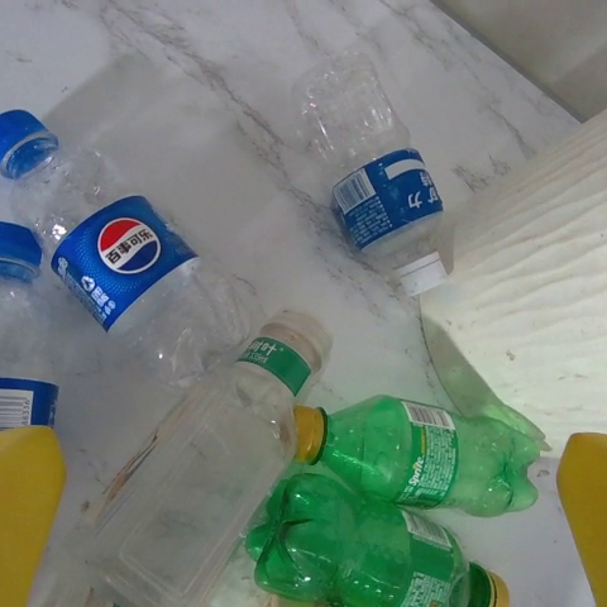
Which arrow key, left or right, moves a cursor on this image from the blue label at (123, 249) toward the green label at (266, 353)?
Right.

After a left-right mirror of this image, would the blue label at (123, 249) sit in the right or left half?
Right.

